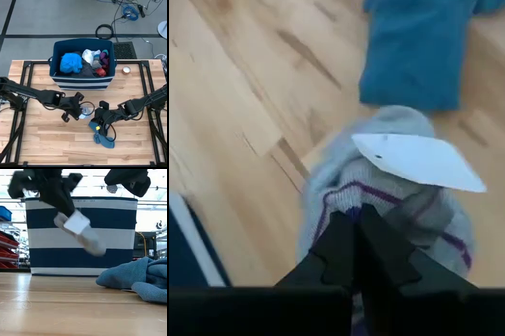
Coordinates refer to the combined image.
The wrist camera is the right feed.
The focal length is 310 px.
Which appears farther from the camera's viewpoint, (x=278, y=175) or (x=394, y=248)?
(x=278, y=175)

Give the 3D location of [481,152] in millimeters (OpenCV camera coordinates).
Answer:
(102, -11, 221)

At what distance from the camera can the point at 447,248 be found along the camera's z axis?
0.113 m

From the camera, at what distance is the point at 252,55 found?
32.5 cm

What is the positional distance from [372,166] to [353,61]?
18.2 cm

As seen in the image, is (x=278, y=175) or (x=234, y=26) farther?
(x=234, y=26)

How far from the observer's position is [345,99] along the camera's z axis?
0.893 ft

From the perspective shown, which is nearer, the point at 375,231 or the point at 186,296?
the point at 186,296

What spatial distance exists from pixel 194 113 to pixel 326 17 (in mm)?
183

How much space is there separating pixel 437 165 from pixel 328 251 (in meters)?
0.071

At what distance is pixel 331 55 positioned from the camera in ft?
0.932

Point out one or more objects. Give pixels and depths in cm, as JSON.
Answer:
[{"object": "grey sock", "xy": [388, 199], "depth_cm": 11.0}, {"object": "white tag", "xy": [420, 161], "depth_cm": 12.3}]

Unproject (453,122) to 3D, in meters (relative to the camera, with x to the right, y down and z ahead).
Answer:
(0.086, -0.033, 0.232)

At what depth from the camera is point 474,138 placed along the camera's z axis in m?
0.224

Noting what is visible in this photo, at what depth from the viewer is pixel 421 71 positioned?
21.5 centimetres

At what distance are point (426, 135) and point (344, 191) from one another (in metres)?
0.054

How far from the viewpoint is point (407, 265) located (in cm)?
6.6

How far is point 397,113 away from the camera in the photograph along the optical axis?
15.6cm
